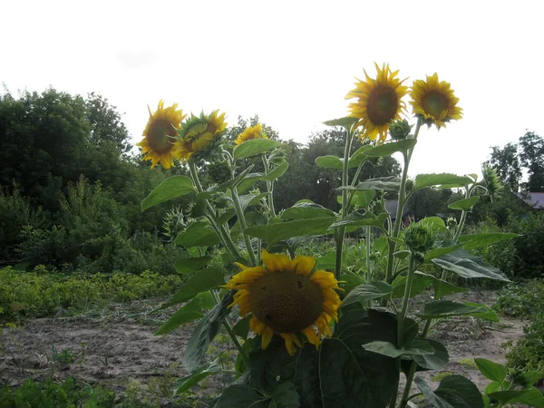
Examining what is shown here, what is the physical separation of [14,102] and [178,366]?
14.8 m

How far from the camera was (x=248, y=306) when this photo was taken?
37.8 inches

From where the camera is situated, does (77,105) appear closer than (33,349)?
No

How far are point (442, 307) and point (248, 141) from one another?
0.56 meters

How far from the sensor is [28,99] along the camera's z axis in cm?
1505

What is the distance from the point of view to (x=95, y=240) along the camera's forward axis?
7.75 m

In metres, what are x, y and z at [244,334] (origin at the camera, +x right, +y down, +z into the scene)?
(-0.07, 0.32, 1.17)

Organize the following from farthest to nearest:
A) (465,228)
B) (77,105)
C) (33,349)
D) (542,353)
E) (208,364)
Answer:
1. (77,105)
2. (465,228)
3. (33,349)
4. (542,353)
5. (208,364)

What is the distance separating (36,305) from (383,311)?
460 cm

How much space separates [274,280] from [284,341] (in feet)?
0.51

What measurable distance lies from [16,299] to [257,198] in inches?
176

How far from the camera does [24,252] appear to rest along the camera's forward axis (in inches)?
325

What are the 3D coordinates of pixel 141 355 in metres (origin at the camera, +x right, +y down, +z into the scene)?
(-0.87, 1.02, 3.14)

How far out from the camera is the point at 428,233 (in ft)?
3.08

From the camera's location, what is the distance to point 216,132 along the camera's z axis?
104cm

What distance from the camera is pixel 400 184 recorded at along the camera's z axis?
1.07m

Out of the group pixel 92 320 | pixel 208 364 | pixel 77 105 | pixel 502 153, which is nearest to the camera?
pixel 208 364

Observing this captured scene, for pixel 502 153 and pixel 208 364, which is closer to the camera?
pixel 208 364

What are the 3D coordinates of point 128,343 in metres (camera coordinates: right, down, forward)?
(-1.07, 1.04, 3.49)

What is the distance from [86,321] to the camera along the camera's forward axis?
4320 mm

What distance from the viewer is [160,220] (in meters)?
10.4

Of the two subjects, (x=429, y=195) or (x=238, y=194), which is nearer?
(x=238, y=194)

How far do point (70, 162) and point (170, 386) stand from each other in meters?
13.0
